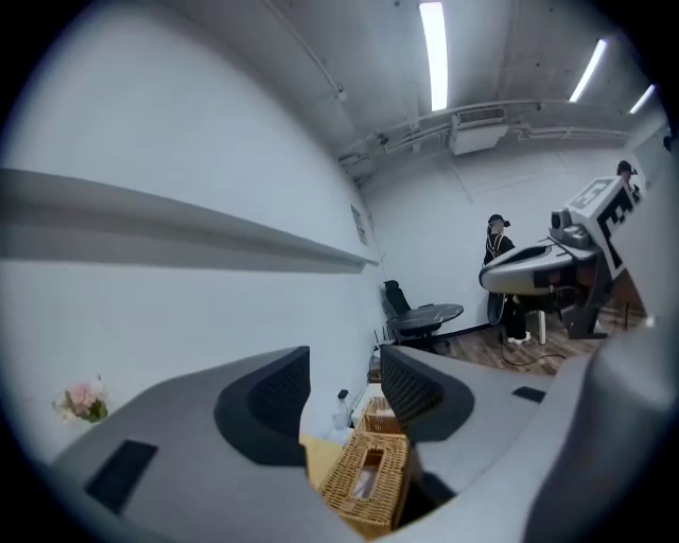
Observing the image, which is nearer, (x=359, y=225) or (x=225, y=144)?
(x=225, y=144)

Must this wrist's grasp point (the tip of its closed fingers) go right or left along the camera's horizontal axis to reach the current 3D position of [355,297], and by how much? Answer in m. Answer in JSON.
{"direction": "right", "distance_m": 0.148}

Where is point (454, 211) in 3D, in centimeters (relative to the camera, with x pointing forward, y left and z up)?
(221.1, -184.0, 96.0)

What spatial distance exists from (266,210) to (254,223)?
11.1 cm

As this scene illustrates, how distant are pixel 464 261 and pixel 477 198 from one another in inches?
43.62

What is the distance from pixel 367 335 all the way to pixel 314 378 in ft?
3.346

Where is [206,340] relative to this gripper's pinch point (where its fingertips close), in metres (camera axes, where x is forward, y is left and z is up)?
(0.330, 0.491, -0.200)

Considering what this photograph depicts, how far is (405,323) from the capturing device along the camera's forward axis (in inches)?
54.11

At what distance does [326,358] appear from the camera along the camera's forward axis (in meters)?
1.010

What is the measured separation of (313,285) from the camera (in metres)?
1.129

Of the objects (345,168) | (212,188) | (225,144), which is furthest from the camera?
(345,168)

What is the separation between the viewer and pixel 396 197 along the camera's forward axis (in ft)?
8.578

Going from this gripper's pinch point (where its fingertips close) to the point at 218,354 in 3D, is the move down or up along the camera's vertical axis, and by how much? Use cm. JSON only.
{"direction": "down", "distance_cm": 25.9}

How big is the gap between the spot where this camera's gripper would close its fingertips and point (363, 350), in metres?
1.659

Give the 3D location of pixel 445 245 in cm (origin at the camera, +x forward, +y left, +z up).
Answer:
(227.7, -164.2, 39.4)

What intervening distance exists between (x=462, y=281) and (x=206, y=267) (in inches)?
114.58

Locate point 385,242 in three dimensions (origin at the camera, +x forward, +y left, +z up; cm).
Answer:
(268.6, -75.5, 48.2)

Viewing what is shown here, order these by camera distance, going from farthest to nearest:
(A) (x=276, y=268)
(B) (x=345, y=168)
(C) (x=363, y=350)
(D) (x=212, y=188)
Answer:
(B) (x=345, y=168)
(C) (x=363, y=350)
(A) (x=276, y=268)
(D) (x=212, y=188)

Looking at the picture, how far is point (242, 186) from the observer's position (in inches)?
22.20

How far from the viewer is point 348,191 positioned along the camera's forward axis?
214.4cm

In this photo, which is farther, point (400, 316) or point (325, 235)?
point (400, 316)

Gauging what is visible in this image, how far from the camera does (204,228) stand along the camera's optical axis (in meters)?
0.509

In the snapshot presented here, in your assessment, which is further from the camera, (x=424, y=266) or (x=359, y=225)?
(x=424, y=266)

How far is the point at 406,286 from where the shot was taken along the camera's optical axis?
251.8 centimetres

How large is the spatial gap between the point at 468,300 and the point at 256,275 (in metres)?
2.791

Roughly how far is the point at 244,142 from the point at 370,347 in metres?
2.110

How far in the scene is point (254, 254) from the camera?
742 millimetres
